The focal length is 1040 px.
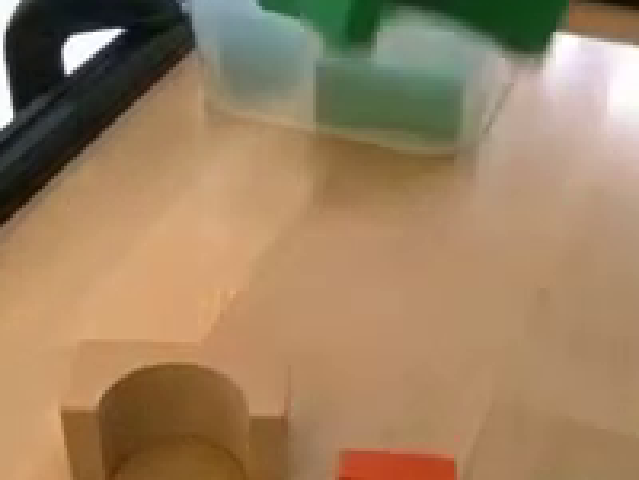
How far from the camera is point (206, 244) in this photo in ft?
1.255

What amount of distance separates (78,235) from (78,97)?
0.079 metres

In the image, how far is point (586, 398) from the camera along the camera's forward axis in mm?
323

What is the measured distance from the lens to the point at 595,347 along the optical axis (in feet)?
1.122

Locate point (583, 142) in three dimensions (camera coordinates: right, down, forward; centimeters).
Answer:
(11.0, -4.0, 45.0)

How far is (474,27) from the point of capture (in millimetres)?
259

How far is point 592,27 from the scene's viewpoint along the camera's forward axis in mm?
541

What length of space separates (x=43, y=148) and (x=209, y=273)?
0.094 meters

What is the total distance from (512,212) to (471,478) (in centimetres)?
13.9

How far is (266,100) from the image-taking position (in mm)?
445

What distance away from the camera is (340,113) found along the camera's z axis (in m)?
0.436

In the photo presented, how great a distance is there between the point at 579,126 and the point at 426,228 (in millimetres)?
107

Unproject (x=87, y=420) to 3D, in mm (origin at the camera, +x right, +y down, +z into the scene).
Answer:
(-63, 49, 275)

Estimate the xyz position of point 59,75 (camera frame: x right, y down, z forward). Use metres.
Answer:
(-0.122, -0.076, 0.489)

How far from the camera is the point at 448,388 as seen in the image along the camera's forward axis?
324 mm

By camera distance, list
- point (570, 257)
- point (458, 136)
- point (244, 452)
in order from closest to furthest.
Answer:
1. point (244, 452)
2. point (570, 257)
3. point (458, 136)

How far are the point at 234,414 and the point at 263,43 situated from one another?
7.52 inches

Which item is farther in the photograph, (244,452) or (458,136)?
(458,136)

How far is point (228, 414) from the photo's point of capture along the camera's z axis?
291mm

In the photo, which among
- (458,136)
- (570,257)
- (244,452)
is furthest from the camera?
(458,136)

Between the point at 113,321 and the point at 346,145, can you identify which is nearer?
the point at 113,321

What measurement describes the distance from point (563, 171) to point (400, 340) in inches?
5.07

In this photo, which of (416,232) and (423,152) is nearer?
(416,232)
